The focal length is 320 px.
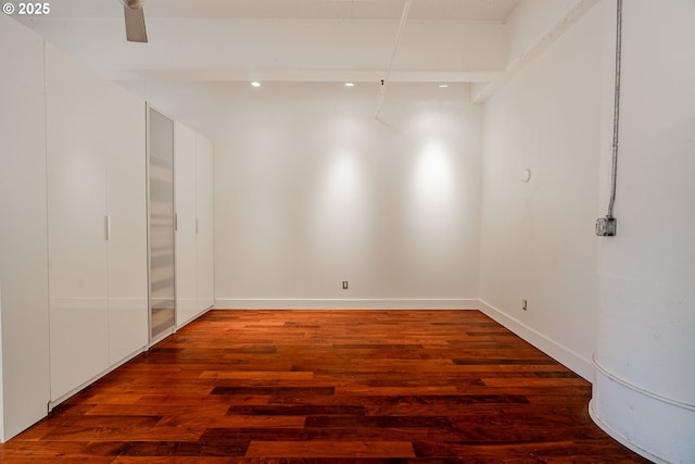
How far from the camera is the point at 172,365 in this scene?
9.11ft

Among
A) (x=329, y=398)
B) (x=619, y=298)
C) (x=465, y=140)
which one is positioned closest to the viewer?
(x=619, y=298)

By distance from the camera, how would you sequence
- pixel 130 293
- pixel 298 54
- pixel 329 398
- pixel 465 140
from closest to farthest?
pixel 329 398 → pixel 130 293 → pixel 298 54 → pixel 465 140

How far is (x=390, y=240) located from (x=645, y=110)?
316cm

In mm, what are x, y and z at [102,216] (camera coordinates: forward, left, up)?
(2473, 1922, 119)

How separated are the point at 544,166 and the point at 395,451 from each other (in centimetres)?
284

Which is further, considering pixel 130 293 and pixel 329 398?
pixel 130 293

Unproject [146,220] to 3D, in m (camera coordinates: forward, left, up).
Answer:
(3.02, 1.93, 0.11)

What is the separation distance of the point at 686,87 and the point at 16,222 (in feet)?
11.9

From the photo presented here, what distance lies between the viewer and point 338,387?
240cm

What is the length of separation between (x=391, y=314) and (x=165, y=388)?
2.83m

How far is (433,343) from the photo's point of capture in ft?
10.8

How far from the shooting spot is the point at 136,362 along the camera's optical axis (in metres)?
2.84

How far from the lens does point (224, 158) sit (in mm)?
4531

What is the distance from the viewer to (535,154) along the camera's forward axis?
10.6ft

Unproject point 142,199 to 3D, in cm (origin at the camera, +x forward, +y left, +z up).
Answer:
(296, 193, 31)

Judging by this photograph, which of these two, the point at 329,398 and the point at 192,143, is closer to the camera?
the point at 329,398

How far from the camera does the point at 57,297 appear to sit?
6.79 ft

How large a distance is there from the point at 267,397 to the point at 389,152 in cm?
349

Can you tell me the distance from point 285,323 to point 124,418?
207cm

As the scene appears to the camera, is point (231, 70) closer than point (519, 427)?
No

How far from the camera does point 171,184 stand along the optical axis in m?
3.49

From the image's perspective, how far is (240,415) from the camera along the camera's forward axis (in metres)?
2.04
